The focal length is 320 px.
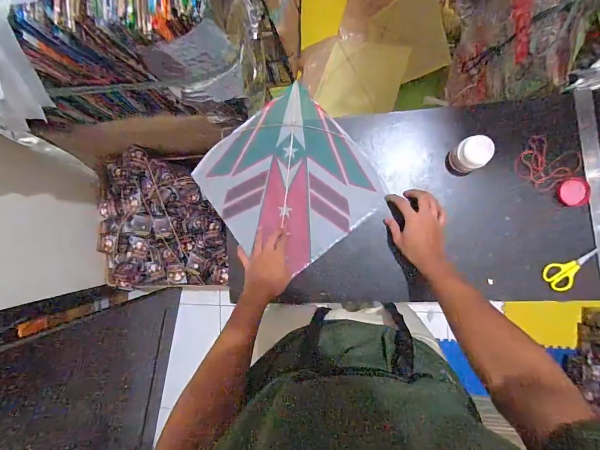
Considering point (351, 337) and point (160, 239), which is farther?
point (160, 239)

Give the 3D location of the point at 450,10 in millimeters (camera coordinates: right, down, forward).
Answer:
(509, -729, 1098)

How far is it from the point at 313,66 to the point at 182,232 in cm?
93.2

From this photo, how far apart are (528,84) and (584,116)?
155 mm

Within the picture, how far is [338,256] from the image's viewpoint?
0.704 m

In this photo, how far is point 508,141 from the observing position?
2.152 feet

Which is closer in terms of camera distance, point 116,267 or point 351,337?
point 351,337

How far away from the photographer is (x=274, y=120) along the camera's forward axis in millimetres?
708

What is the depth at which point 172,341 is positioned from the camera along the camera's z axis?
152.2 centimetres

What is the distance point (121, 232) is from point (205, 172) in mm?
537

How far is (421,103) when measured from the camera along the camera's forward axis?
4.175 ft

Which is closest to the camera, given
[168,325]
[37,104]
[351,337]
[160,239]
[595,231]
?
[351,337]

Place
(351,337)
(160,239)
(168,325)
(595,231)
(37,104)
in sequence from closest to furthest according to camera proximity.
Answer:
(351,337)
(37,104)
(595,231)
(160,239)
(168,325)

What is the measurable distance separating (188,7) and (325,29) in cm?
133.7

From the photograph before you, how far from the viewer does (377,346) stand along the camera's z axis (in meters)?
0.453

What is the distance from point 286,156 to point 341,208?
0.545 ft

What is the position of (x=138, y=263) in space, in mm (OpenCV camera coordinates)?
(-557, 132, 1119)

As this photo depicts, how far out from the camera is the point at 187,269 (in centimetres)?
105.7

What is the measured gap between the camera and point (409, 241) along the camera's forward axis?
2.008 ft

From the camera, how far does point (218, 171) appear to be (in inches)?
28.77

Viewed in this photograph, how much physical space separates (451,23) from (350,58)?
0.454m

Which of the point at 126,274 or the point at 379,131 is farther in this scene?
the point at 126,274

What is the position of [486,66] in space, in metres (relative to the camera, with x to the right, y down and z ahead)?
(0.532, -0.453, 0.922)
